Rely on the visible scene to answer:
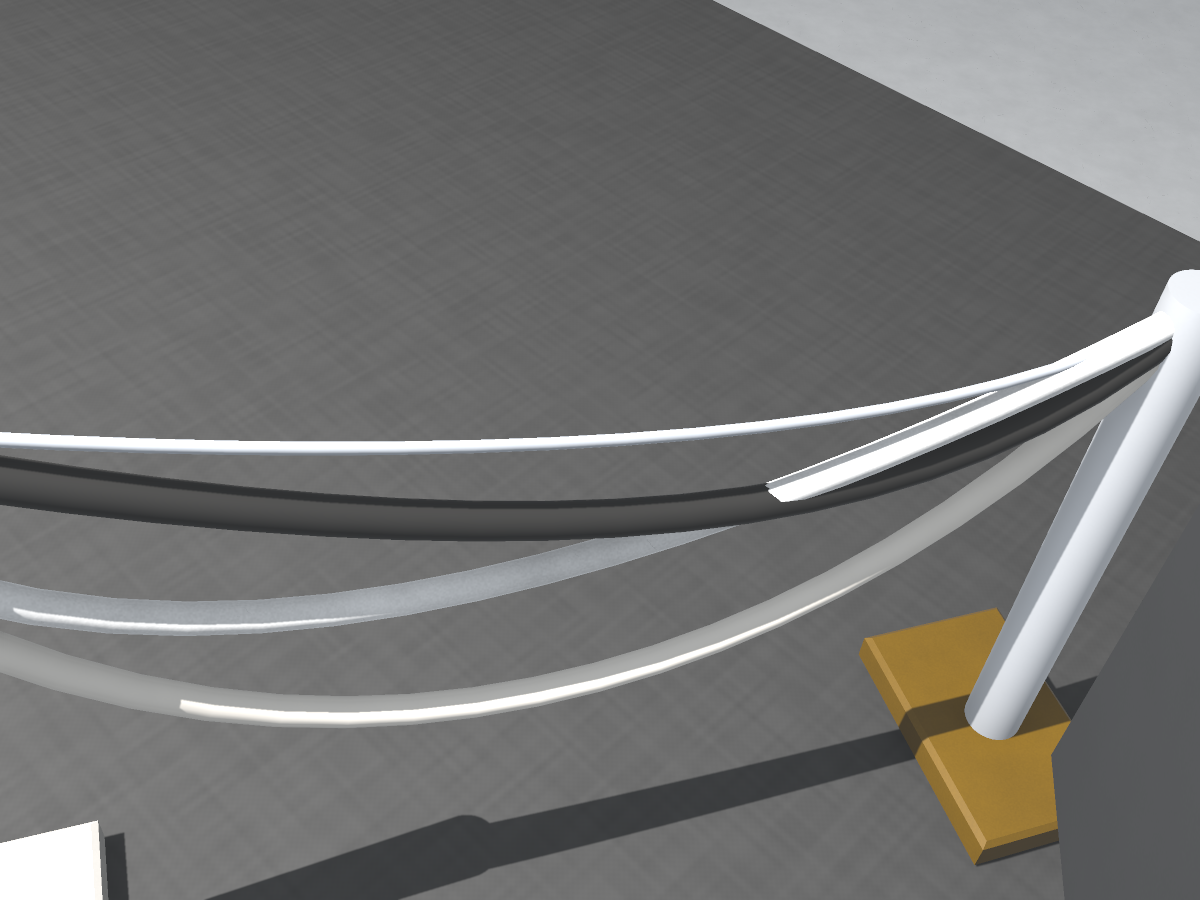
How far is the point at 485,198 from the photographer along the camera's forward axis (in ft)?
2.408

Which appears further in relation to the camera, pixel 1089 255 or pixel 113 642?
pixel 1089 255

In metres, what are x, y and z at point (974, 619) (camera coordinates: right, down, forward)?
(0.152, 0.069, 0.523)

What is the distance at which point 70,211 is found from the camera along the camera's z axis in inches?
27.48

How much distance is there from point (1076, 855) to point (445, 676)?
24.9cm

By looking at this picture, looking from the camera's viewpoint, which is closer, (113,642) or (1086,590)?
(1086,590)

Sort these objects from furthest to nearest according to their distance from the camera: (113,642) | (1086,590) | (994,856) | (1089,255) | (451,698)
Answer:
(1089,255) > (113,642) > (994,856) > (1086,590) > (451,698)

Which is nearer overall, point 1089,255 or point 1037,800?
point 1037,800

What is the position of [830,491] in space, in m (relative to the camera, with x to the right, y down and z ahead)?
(0.063, 0.011, 0.351)

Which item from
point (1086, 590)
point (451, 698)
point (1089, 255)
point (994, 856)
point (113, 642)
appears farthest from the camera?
point (1089, 255)

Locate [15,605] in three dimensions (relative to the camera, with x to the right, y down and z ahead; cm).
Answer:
(-13.0, 3.5, 28.7)

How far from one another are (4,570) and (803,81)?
1.901 ft

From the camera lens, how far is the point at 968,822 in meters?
0.460

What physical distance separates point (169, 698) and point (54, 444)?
9.1 centimetres

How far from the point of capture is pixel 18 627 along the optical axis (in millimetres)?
506

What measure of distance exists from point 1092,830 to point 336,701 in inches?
7.96

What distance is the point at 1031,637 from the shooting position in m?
0.441

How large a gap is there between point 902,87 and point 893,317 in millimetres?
1732

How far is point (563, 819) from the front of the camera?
1.524 ft

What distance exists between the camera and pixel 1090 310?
69.9 cm

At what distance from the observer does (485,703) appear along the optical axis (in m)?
0.372

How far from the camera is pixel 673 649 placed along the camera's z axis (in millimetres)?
386
